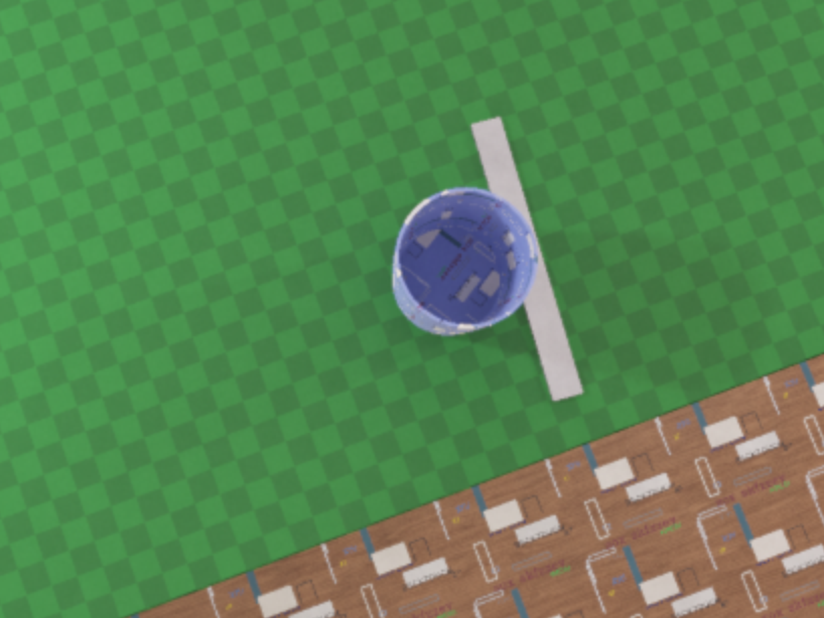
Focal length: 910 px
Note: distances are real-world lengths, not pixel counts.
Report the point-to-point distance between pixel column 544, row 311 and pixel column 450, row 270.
About 8 cm
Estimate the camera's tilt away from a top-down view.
About 8 deg
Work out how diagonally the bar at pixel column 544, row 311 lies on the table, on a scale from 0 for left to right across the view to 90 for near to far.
About 74 deg
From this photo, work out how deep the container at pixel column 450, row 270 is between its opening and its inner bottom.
About 11 cm
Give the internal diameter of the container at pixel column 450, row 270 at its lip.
About 10 cm
